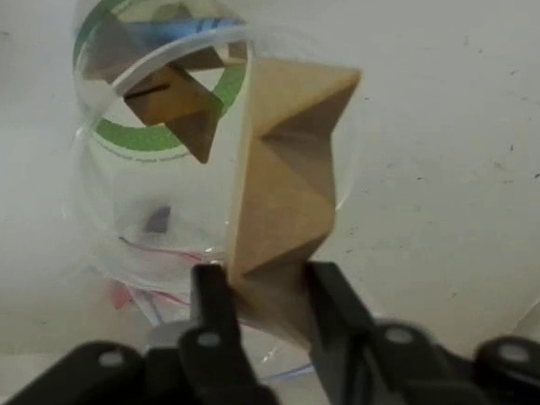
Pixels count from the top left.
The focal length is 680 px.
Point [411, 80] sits fifteen inches from the camera.
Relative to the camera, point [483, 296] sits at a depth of twenty-two inches.
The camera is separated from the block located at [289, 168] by six inches.
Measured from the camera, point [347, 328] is five inches away.
